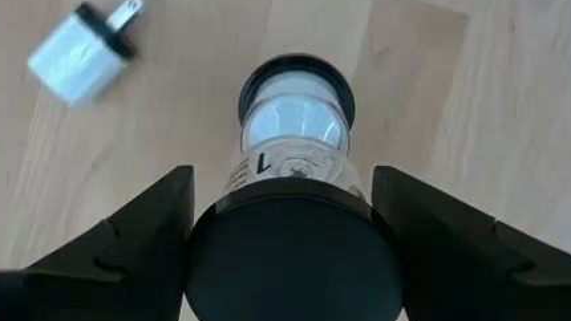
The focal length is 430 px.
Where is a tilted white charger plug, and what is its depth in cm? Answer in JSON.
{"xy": [81, 56], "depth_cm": 16.4}
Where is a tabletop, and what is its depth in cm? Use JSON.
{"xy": [506, 21], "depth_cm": 20.0}
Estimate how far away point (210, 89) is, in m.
0.195
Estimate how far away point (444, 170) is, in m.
0.203
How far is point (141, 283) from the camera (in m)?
0.067
